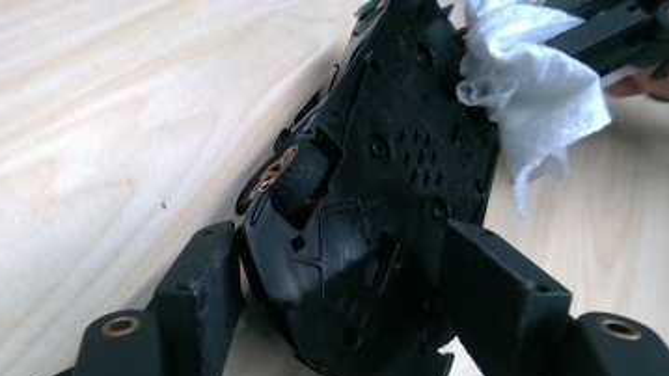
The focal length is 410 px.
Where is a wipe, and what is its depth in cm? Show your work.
Location: (537, 88)
Opposite edges: (486, 110), (598, 77)
Size in pixels = √((598 - 486)² + (110 - 77)²) = 117 px
True size ≈ 3.2 cm
Depth = focal length × true size / size in pixels = 410 × 3.2 / 117 = 11.2 cm
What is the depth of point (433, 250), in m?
0.10
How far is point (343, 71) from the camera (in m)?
0.10
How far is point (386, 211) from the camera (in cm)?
9.5
